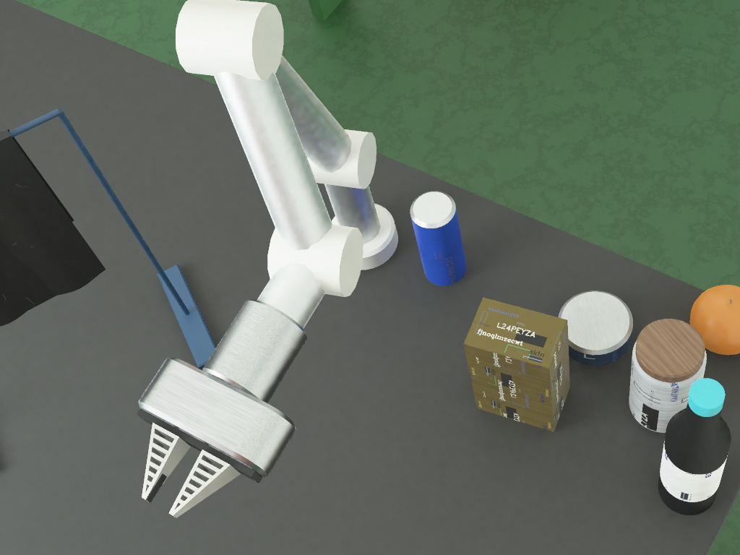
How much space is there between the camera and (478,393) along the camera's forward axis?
1174 mm

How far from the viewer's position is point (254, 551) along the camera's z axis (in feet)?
3.831

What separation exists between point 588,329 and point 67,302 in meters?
0.679

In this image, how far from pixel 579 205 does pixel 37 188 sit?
124.5cm

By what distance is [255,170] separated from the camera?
94.5 centimetres

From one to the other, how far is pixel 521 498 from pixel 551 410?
10.3cm

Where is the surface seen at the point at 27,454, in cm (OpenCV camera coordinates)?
(-41.8, 21.5, 128.4)

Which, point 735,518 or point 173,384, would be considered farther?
point 735,518

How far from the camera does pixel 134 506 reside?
1.222 meters

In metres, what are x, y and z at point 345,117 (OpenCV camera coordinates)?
(-0.054, -0.348, 2.291)

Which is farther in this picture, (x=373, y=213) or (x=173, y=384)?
(x=373, y=213)

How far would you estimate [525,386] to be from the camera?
1109 millimetres

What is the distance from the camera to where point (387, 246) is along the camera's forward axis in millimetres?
1321

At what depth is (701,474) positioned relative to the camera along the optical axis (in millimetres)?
1010

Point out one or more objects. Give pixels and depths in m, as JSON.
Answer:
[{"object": "bottle", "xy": [695, 451], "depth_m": 0.981}, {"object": "box", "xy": [519, 363], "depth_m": 1.068}]

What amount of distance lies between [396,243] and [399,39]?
1.157m

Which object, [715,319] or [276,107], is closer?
[276,107]

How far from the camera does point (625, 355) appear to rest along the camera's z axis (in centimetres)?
121.6
